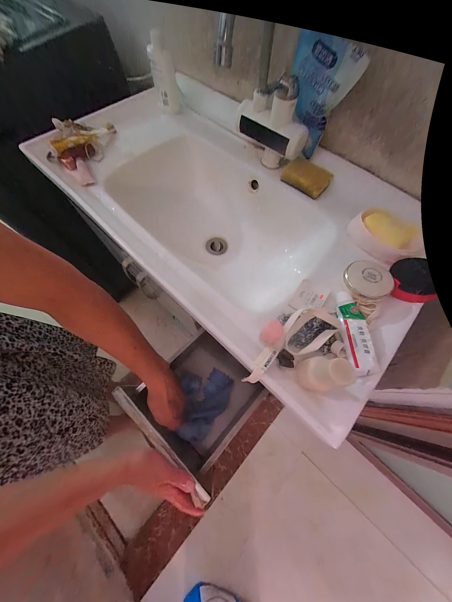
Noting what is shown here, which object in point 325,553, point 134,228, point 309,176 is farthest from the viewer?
point 325,553

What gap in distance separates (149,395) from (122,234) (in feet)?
0.925

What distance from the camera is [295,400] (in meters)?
0.268

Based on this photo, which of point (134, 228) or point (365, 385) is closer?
point (365, 385)

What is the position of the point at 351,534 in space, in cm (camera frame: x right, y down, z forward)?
(46.9, 87.4, 76.1)

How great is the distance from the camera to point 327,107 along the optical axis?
393 millimetres

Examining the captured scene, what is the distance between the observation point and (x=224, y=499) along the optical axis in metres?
0.810

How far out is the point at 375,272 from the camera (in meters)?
0.328

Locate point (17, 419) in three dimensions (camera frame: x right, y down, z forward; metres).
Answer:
(-0.428, 0.243, 0.418)

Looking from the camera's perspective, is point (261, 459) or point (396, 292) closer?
point (396, 292)

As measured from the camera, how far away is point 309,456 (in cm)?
86.9

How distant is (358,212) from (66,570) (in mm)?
1246

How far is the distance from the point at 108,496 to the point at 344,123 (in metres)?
1.608

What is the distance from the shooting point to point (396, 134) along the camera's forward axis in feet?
1.303

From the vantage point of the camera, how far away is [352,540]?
0.756 m

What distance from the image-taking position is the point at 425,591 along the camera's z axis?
0.706 m

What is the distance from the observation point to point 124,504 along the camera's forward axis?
0.937 m

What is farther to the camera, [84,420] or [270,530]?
[270,530]

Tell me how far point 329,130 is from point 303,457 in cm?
112.8

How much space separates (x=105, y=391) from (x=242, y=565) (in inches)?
32.07

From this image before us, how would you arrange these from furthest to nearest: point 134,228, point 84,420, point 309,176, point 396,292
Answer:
point 84,420 → point 309,176 → point 134,228 → point 396,292

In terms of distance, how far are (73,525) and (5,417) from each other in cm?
62.2

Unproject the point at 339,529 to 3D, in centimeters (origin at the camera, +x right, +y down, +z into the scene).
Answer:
(43.0, 86.6, 77.0)
